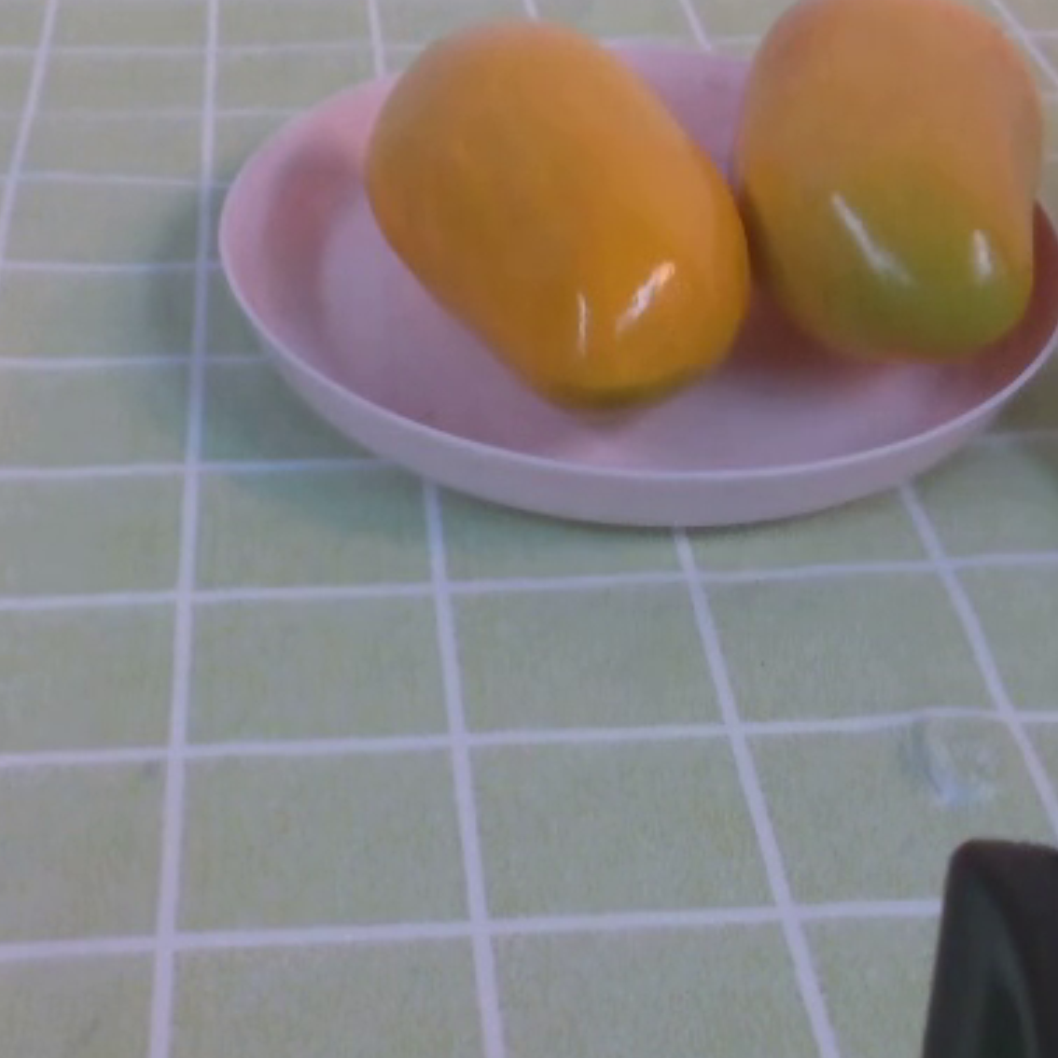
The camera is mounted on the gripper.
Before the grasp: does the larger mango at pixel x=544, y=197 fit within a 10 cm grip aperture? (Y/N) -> Y.
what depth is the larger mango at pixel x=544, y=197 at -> Roughly 33.0 cm.
